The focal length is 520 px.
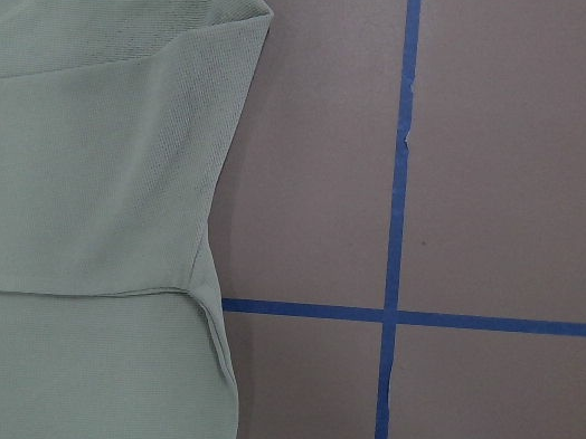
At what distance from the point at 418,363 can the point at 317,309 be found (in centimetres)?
8.6

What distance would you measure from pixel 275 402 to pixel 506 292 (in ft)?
0.632

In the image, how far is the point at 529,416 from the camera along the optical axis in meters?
0.393

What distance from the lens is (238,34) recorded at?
38.9 cm

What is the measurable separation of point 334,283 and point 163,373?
0.481 feet

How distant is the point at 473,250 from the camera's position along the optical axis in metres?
0.396

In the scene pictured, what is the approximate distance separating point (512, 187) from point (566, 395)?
0.533 feet

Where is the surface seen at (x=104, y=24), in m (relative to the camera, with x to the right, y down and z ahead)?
(-0.145, -0.151, 0.395)

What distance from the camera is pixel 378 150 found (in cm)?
39.7

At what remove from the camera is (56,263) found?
1.257 ft

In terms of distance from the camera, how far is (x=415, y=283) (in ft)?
1.292

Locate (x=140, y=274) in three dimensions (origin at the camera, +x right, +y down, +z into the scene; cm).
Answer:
(-11.5, 4.1, 38.4)

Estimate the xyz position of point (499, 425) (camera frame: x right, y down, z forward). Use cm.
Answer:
(15.5, 15.5, 39.2)

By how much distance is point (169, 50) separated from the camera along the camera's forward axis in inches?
15.51

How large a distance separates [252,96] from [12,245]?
0.215 meters

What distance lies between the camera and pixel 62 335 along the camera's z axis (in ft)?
1.255

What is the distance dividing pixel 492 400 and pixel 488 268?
9.9cm

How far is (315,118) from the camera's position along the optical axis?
397mm
